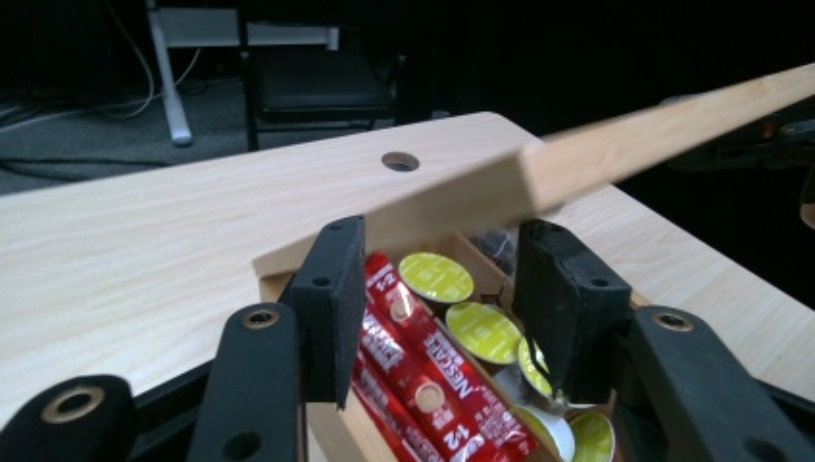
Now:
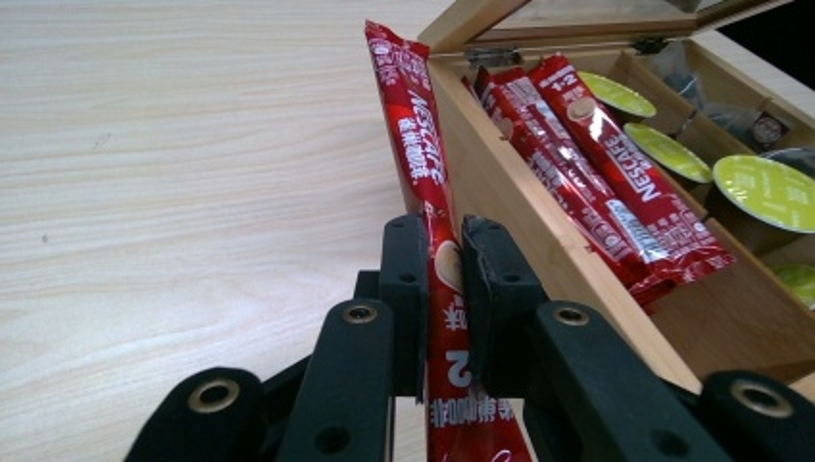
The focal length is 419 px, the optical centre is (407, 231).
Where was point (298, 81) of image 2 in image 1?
[153, 283]
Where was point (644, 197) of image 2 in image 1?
[461, 393]
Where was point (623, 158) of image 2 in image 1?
[440, 357]
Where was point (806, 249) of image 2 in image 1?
hidden
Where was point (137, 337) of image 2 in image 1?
out of view
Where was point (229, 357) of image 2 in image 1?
out of view
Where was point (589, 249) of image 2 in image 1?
out of view
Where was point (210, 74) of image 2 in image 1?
[52, 295]
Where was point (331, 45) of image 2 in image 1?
[188, 230]
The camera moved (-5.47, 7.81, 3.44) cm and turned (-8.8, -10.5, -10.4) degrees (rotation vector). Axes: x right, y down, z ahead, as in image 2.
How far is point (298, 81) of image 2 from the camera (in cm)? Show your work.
In image 1: (153, 283)
Lens distortion: small
Corrected for the turn = (153, 283) rotated by (8.8, 10.5, 10.4) degrees = (249, 181)
Shift in y = 181 - 81 = 100 px
Pixels from centre = 181 - 231 = -50 px
Depth = (focal length × move down - pixels from centre × move ahead) / shift = (419 × 7.81 - (-50) × 3.44) / 100 = (3272.39 - (-172)) / 100 = 3444.39 / 100 = 34.4 cm
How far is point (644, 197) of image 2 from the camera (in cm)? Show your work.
In image 1: (461, 393)
Lens distortion: small
Corrected for the turn = (461, 393) rotated by (8.8, 10.5, 10.4) degrees = (512, 341)
Shift in y = 341 - 197 = 144 px
Pixels from centre = 341 - 231 = 110 px
Depth = (focal length × move down - pixels from centre × move ahead) / shift = (419 × 7.81 - 110 × 3.44) / 144 = (3272.39 - 378.4) / 144 = 2893.99 / 144 = 20.1 cm
